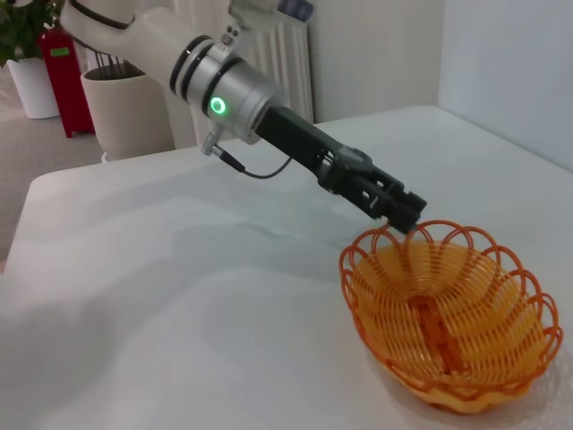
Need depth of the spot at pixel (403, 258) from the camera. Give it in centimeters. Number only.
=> 42.0
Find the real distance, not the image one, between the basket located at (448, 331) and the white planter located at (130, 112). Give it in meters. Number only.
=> 1.969
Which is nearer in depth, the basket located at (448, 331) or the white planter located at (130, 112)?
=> basket
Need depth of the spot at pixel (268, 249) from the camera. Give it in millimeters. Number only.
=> 511
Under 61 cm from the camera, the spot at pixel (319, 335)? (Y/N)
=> Y
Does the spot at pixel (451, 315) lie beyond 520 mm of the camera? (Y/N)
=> N
